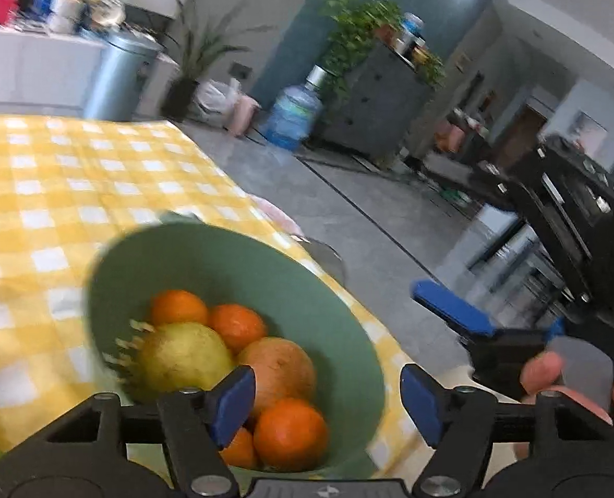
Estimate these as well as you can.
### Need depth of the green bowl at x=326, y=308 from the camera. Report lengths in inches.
Roughly 11.9 in.

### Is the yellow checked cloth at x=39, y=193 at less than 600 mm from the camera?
Yes.

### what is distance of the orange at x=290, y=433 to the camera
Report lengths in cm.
Roughly 19.4 cm.

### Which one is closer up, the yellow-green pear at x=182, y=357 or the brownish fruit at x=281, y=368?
The yellow-green pear.

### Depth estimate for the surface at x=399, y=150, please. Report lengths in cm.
Roughly 376.2 cm.

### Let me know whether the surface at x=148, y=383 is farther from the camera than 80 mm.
Yes.

